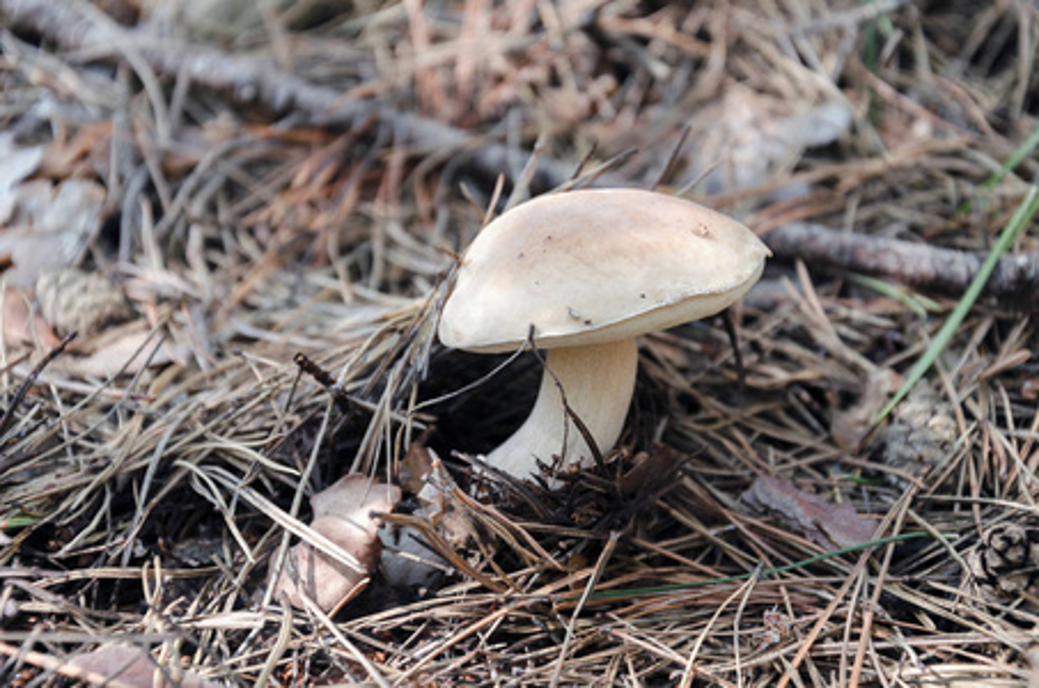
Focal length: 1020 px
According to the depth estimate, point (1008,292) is 304 mm from the camera.
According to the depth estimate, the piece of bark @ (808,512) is 263 mm from the camera.
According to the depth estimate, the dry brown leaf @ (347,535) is 244 mm from the camera.
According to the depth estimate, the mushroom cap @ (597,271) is 223 mm from the camera.
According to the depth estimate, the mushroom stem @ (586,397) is 256 mm from the camera.
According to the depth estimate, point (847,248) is 332 mm from the camera.
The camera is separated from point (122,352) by 313 mm.
